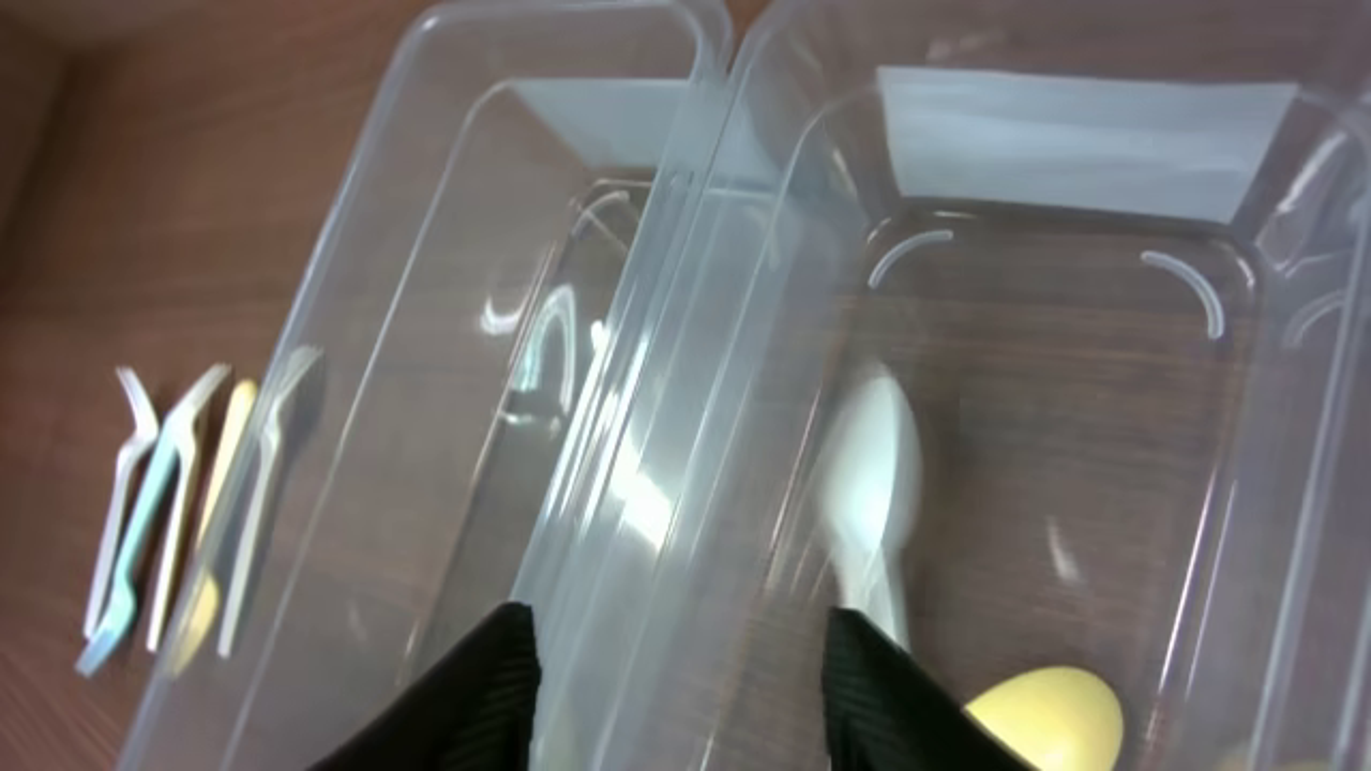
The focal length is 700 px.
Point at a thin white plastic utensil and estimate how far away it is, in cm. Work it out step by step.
Pixel: (868, 470)
Edges: (815, 500), (915, 507)
Apparent size = √((915 - 815)² + (507 - 500)²) = 100 px
Real size ≈ 3.2 cm
Distance = focal length × real size / apparent size = 700 × 3.2 / 100 = 22.4 cm
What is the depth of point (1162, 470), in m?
0.192
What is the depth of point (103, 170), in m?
0.585
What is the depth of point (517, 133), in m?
0.271
